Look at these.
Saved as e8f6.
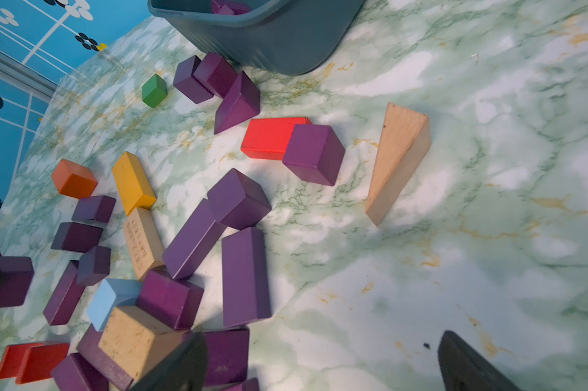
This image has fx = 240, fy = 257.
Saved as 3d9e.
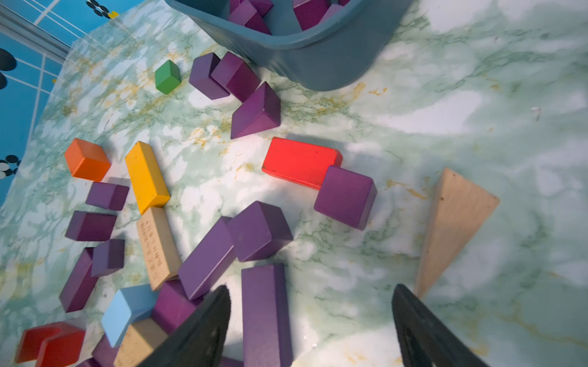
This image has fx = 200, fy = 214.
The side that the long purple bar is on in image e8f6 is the left.
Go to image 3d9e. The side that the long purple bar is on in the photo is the left.
